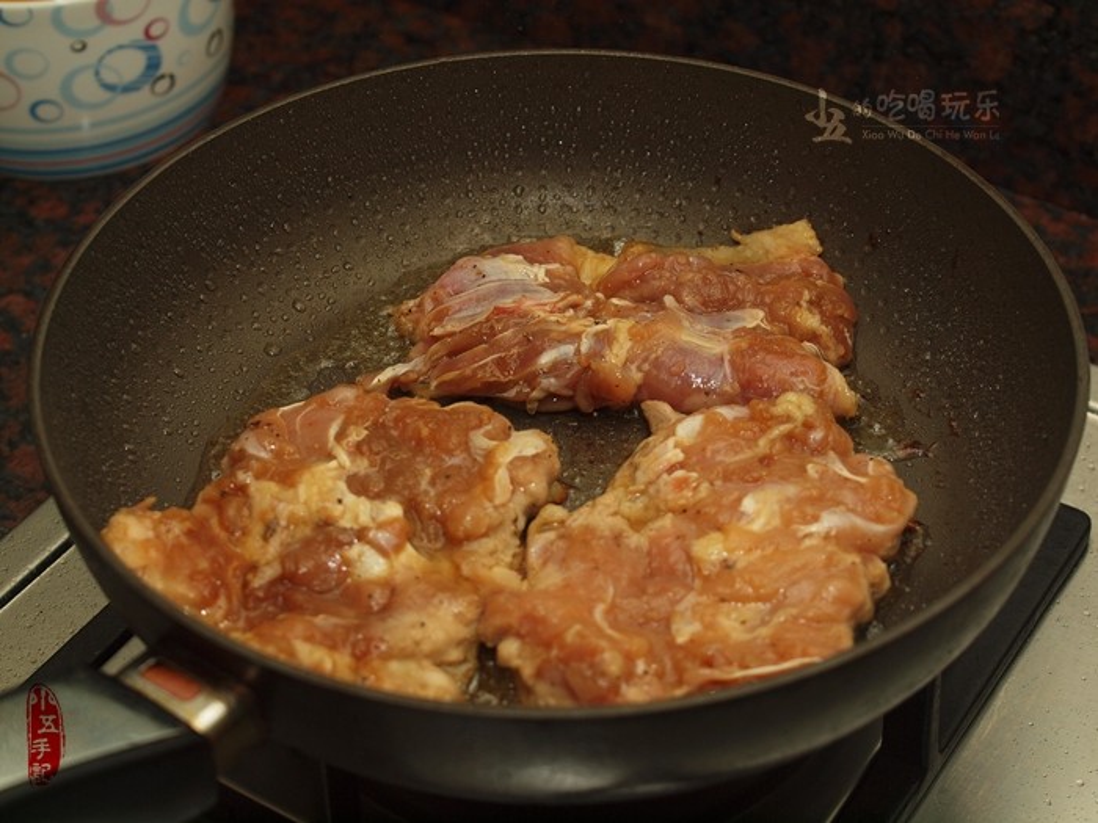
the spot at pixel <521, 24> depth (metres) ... 0.672
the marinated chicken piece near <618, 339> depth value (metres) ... 0.486
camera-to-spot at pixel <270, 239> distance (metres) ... 0.528
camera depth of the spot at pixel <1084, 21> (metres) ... 0.565
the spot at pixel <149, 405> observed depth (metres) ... 0.492
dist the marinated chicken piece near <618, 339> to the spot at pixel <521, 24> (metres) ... 0.225
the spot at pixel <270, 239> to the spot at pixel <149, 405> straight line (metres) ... 0.066
